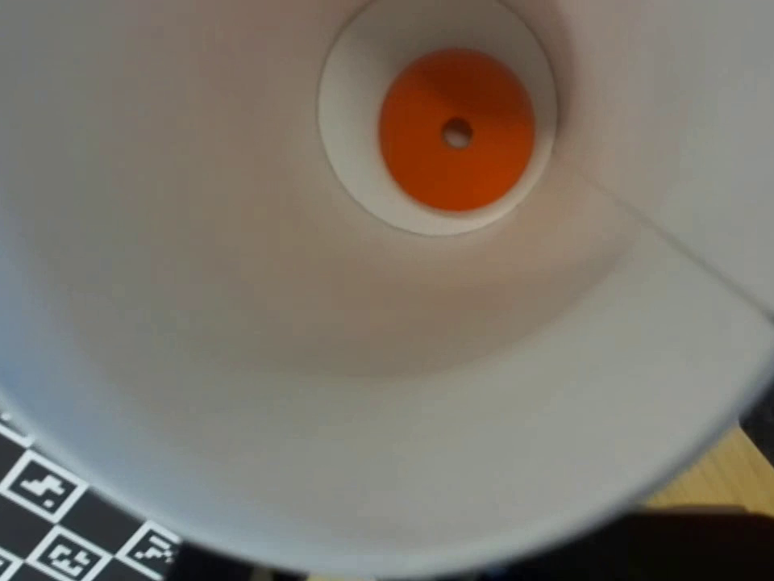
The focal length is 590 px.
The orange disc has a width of 3.8 centimeters.
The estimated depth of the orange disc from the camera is 14.7 centimeters.
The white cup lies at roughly 8.3 centimeters from the camera.
